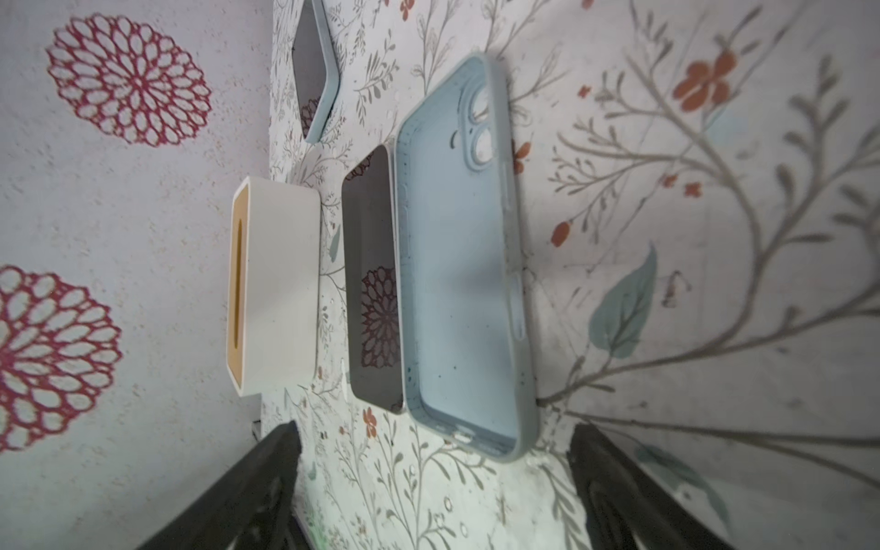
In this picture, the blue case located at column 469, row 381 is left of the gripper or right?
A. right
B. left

A

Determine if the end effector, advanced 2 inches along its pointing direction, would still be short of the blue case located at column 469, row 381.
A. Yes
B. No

B

